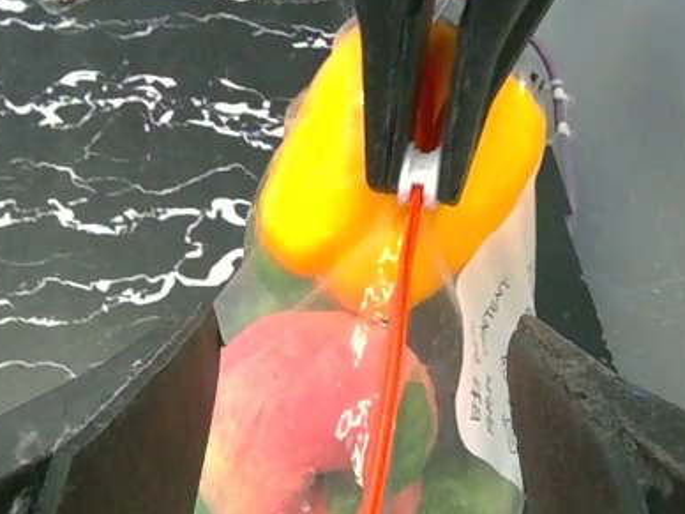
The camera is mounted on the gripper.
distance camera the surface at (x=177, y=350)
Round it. 0.12 m.
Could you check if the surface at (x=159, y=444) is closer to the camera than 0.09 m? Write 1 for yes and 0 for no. 0
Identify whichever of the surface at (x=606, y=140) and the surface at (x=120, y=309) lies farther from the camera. The surface at (x=606, y=140).
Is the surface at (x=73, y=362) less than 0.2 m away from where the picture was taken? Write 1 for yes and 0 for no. 0
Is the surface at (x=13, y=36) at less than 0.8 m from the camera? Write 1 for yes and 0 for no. 1
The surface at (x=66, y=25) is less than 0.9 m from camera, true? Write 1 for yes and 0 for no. 1
